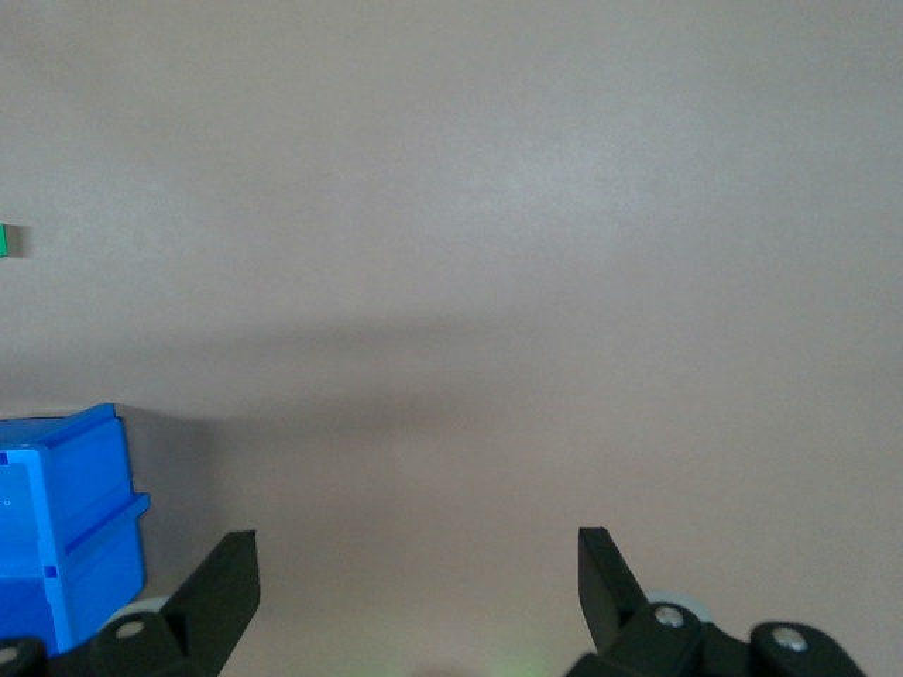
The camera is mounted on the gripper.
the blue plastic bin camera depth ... 53.6 cm.
